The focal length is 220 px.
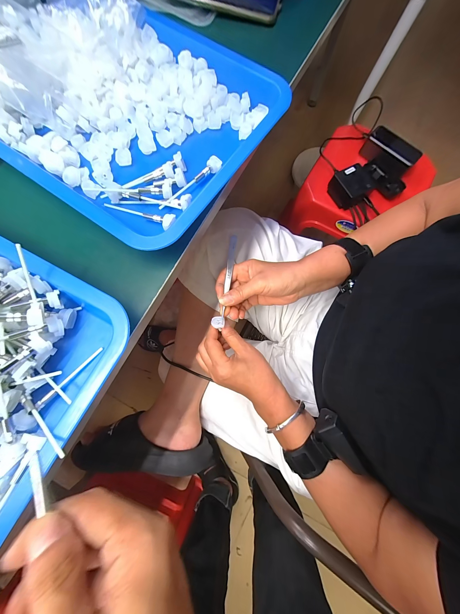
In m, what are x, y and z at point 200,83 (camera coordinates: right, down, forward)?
(-0.036, -0.277, 0.267)

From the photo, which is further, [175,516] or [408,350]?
[175,516]

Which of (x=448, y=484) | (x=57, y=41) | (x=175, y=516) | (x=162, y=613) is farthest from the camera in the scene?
(x=175, y=516)

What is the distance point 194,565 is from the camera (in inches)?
18.76

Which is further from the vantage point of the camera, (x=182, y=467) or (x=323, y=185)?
(x=323, y=185)

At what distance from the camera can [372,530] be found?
0.758ft

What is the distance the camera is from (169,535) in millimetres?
105

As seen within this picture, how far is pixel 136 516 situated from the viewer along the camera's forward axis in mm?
108

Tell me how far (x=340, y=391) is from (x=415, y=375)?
0.233ft

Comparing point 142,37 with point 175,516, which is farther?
point 175,516

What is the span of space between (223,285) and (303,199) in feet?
1.370

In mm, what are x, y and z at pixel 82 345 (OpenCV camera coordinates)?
(-143, 38, 209)

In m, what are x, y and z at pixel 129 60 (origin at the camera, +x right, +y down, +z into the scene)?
(-0.124, -0.302, 0.264)

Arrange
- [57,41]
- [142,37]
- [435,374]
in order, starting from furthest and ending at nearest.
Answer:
1. [142,37]
2. [57,41]
3. [435,374]

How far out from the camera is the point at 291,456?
26.4 centimetres

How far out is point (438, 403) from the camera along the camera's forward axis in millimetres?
173

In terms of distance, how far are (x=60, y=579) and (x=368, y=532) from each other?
29.2 centimetres

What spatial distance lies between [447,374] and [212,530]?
0.720m

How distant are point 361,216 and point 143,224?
0.533 meters

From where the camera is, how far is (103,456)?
37.6 cm

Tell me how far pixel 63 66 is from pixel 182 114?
0.448 ft

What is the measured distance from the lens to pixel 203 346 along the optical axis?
0.301 metres

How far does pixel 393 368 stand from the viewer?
0.667ft
